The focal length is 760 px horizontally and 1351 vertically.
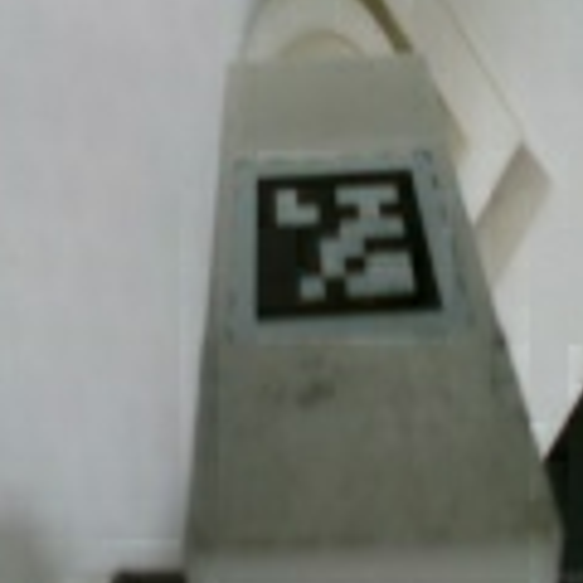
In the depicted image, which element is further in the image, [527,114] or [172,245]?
[172,245]

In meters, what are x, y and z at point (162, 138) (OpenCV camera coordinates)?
(-0.026, -0.018, 0.156)

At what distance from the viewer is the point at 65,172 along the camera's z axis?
15.6cm

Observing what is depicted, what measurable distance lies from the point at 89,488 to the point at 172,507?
1.8 cm

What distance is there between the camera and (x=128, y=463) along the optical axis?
0.167 m

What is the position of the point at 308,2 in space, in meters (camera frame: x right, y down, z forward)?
(0.003, -0.030, 0.141)

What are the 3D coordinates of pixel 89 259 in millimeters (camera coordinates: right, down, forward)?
(-42, -4, 160)

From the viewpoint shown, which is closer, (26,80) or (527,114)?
(527,114)

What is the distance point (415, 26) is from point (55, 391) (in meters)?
0.087

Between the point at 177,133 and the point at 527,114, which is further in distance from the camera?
the point at 177,133

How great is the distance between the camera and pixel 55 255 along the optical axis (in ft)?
0.522

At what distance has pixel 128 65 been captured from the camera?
0.153 m

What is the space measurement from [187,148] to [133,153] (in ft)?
0.036

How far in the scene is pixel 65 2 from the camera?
151mm

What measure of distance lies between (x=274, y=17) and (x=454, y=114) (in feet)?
0.118

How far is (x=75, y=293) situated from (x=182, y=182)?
0.086 feet

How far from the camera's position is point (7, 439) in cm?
16.5

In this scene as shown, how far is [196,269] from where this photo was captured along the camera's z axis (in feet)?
0.527

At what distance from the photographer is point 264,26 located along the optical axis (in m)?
0.145

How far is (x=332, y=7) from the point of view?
0.457ft
